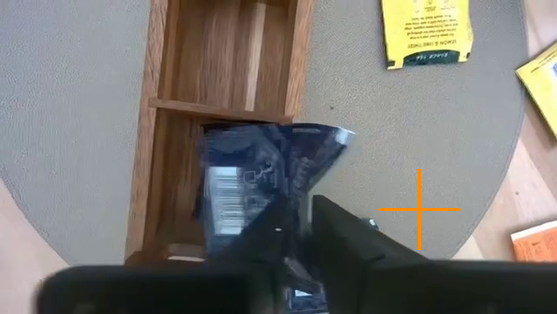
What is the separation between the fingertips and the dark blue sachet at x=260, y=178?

2 centimeters

